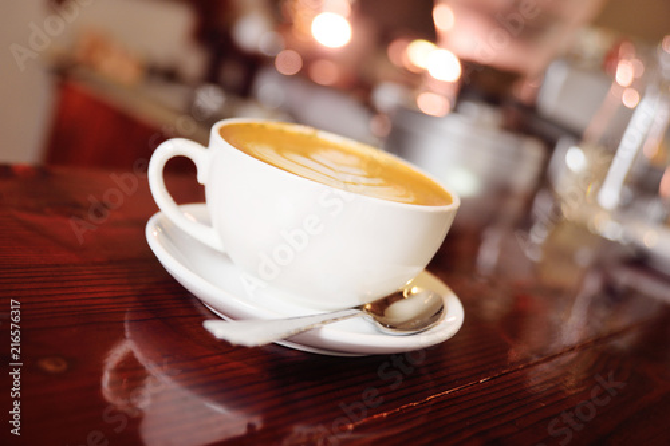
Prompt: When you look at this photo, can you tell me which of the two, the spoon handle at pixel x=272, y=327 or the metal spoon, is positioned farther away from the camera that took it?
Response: the metal spoon

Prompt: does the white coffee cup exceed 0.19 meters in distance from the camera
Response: yep

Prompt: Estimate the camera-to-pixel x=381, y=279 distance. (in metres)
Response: 0.391 meters

